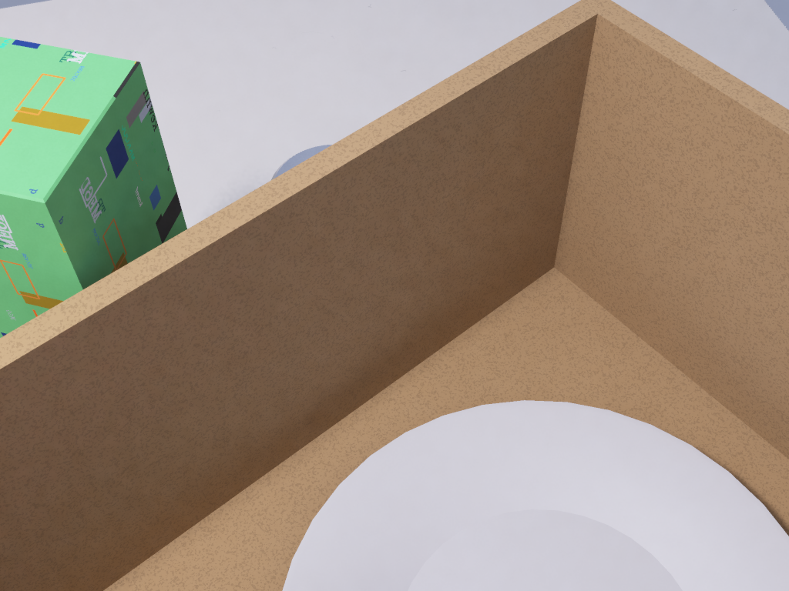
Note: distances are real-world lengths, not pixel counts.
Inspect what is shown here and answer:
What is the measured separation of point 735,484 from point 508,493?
10.1cm

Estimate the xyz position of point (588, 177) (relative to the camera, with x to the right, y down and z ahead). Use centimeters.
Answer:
(9.3, -5.7, 47.6)

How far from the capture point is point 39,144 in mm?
317

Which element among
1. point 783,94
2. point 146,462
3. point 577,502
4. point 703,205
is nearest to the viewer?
point 146,462

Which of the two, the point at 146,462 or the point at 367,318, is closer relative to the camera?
the point at 146,462

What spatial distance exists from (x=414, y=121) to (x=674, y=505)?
211 millimetres

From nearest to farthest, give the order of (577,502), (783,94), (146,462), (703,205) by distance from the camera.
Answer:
(146,462), (703,205), (577,502), (783,94)

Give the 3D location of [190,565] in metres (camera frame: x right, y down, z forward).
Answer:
(-0.091, 0.121, 0.444)

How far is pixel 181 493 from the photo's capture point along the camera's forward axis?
0.430m

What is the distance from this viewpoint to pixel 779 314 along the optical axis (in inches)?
16.58

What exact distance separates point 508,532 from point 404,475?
5.3cm

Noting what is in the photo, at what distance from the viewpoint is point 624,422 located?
0.462m

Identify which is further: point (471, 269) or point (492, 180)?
point (471, 269)

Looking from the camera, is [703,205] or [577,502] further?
[577,502]

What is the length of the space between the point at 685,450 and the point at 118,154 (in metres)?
0.280

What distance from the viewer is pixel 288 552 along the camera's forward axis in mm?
446

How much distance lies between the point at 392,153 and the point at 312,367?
0.111 m

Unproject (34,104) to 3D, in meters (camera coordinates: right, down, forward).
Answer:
(-0.119, -0.063, 0.328)

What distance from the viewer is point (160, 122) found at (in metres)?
0.625

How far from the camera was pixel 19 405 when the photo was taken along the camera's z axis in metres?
0.325

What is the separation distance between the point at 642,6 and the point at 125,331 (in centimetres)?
48.7

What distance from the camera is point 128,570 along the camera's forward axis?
17.36 inches

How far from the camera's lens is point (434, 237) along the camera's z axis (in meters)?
0.436
